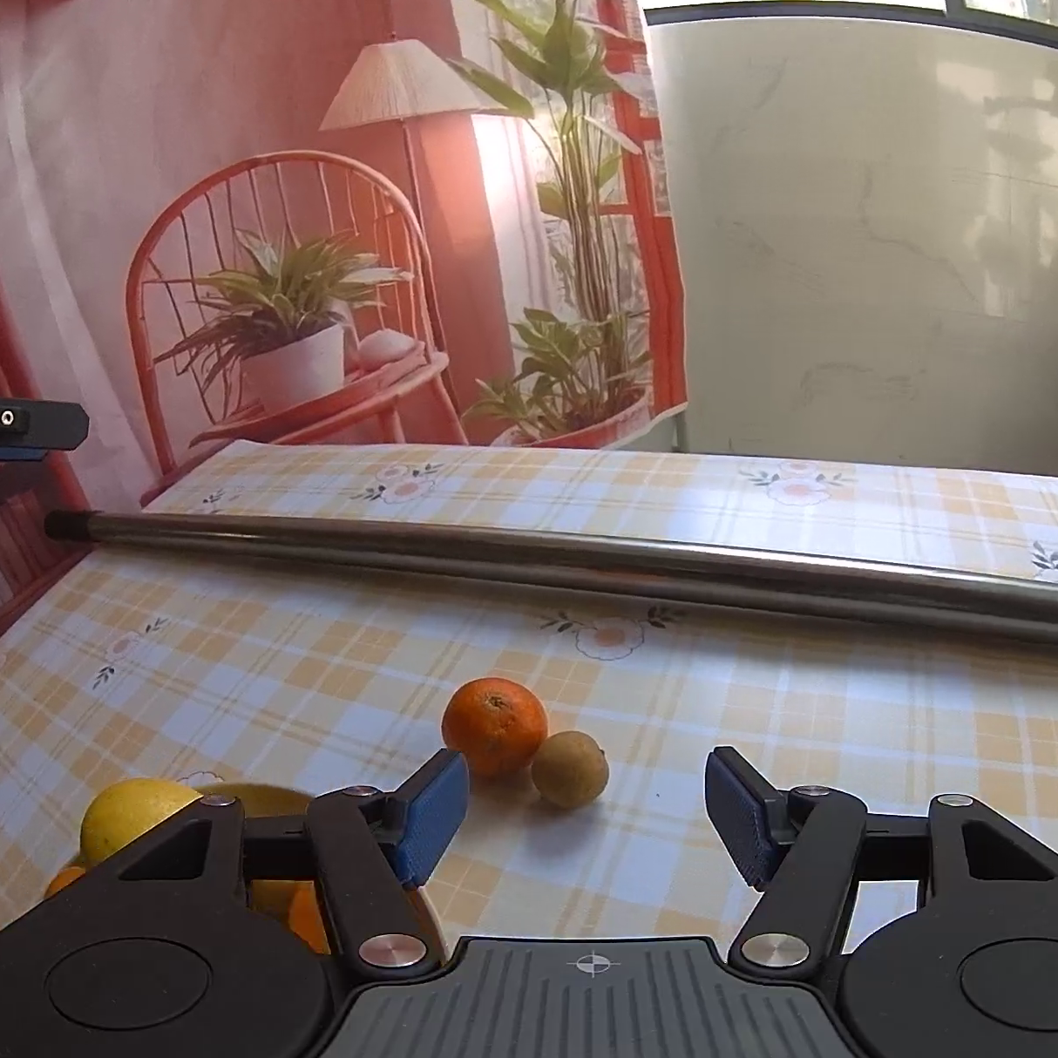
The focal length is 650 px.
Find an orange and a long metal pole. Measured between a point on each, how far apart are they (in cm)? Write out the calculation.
Orange: at (496, 720), depth ≈ 22.6 cm
Long metal pole: at (622, 566), depth ≈ 30.2 cm
Offset in the image plane ≈ 7.6 cm
Depth offset = 30.2 − 22.6 = 7.6 cm
Straight-line distance = √(offset in the image plane² + depth offset²) = √(7.6² + 7.6²) = 10.7 cm
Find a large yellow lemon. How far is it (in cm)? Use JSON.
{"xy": [133, 806], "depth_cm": 17.4}
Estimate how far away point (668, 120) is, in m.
0.922
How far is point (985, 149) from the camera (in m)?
0.809
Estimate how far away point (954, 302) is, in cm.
102.6
